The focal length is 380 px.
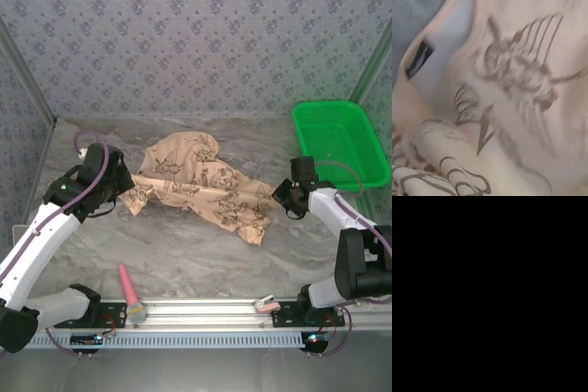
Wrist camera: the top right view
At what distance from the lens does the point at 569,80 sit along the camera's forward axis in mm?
404

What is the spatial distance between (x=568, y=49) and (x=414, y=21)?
16.5 cm

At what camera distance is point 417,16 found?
37.3 centimetres

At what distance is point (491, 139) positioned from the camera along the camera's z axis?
0.349 metres

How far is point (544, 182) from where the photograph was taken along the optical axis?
35.7 cm

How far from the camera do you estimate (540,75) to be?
39.4cm

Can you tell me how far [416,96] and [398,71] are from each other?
3.0cm

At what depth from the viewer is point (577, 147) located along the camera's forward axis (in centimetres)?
38.1

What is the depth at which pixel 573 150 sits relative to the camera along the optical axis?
0.380m

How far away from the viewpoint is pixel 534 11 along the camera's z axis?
41.8 cm

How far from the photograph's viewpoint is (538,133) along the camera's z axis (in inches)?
14.76

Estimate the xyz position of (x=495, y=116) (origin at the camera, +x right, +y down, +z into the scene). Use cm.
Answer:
(0.5, 1.8, 36.4)

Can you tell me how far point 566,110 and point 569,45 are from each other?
0.074 metres

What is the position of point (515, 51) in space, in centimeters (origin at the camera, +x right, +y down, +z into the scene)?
(2.5, -4.6, 39.4)

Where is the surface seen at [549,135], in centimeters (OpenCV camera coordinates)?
(5.9, 3.8, 37.8)
